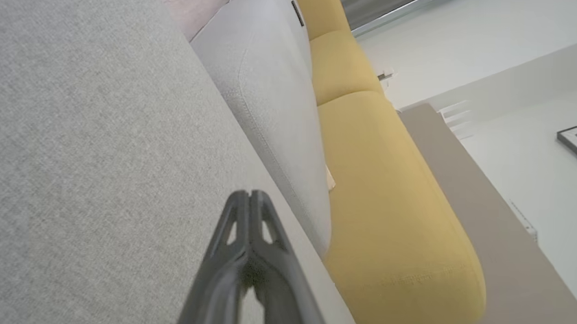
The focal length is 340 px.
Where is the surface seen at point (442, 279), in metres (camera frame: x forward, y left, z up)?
(0.838, -0.368, -0.284)

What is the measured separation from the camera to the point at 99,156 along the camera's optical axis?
179 mm

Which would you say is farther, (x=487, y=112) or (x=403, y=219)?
(x=487, y=112)

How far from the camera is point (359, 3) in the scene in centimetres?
355.8

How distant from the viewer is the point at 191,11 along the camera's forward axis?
4.804ft

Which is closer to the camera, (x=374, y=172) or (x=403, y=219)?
(x=403, y=219)

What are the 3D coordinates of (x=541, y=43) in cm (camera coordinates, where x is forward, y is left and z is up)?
(199.0, -138.9, 65.4)

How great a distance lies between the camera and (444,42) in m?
2.520

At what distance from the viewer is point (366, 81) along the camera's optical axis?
1.827 meters

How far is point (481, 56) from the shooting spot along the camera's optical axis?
7.046ft

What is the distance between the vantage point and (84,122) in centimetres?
17.8

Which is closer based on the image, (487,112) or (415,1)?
(487,112)

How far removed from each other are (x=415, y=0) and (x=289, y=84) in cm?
322.5

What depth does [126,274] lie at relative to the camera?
0.561ft

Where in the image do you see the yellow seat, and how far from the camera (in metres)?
[390,239], 0.933 metres

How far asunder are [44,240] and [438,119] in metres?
1.947

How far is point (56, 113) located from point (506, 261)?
1262 millimetres

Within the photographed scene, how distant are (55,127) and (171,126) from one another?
10.5 cm
